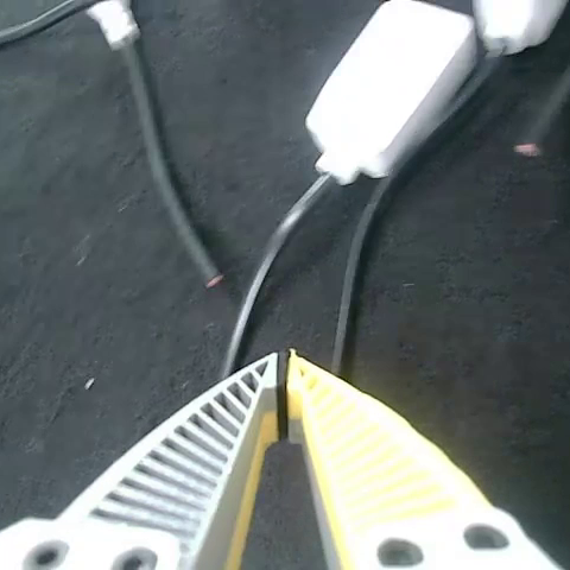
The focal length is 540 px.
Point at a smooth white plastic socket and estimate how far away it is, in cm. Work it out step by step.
Pixel: (381, 101)
Edges: (342, 59), (436, 122)
Span in the image = sqrt((436 - 342)**2 + (122 - 59)**2) = 113 px
Actual span ~ 3.4 cm
Distance from the camera = focal length * actual span / span in the image = 540 * 3.4 / 113 = 16.2 cm
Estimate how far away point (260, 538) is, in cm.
15.3
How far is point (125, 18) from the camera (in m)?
0.22
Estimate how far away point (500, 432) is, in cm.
14.0
